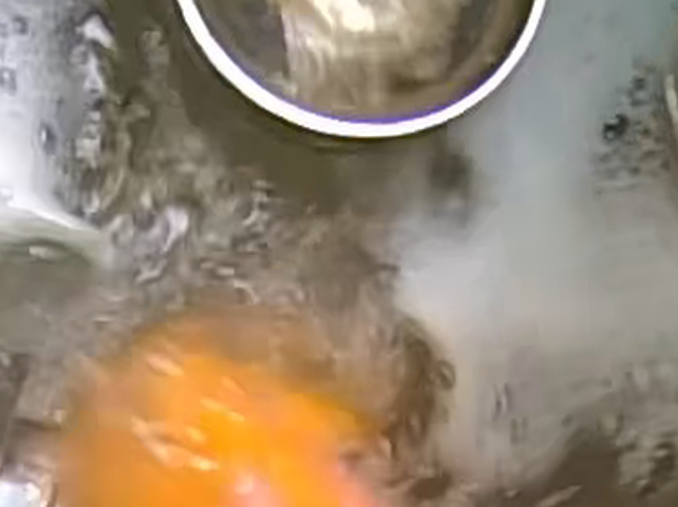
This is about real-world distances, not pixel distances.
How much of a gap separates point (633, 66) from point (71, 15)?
0.634ft

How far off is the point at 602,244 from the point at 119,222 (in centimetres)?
17.1

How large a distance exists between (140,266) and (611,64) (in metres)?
0.178

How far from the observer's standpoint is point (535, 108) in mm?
467

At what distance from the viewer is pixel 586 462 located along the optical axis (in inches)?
18.56

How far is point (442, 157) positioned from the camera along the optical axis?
0.465 meters

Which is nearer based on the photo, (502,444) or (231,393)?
(231,393)

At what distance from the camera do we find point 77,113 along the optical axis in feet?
1.442

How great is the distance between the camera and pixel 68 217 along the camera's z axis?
42.1 cm

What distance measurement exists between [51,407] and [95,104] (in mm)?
101

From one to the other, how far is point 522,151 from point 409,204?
0.044m

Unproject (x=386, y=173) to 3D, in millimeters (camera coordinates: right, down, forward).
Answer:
(16, -27, 456)

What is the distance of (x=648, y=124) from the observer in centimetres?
47.6

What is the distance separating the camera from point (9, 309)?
42.2 centimetres

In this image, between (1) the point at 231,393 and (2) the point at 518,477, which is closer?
(1) the point at 231,393

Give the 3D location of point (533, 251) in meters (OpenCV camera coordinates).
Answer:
(0.068, -0.001, 0.470)

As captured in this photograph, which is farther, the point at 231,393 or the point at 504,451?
the point at 504,451

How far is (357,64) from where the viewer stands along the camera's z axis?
0.458 meters

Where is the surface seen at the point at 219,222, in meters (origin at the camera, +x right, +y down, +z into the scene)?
(-0.039, -0.010, 0.440)

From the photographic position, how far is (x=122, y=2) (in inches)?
17.61

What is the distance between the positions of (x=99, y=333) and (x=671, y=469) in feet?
0.700
